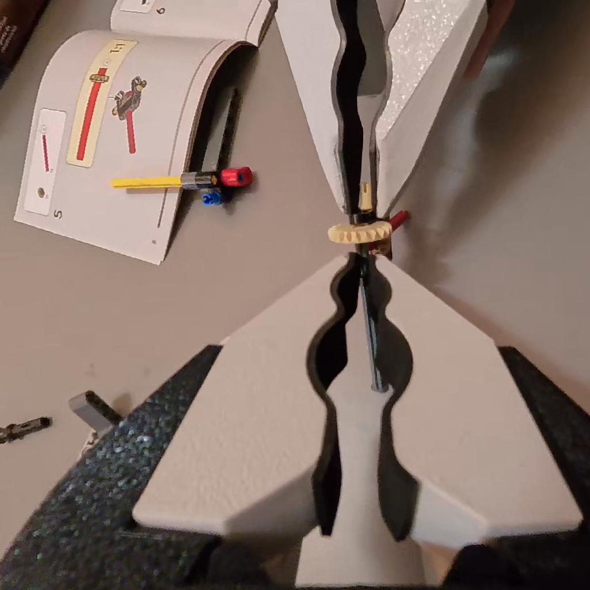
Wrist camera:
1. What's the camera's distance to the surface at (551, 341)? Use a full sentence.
The surface at (551, 341) lies at roughly 15.6 centimetres from the camera.
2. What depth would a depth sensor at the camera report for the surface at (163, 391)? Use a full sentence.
The estimated depth of the surface at (163, 391) from the camera is 9.0 centimetres.
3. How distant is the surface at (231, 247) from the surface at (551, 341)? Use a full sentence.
The direct distance between the surface at (551, 341) and the surface at (231, 247) works out to 14.3 centimetres.
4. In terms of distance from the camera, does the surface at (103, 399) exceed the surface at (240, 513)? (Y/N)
Y.
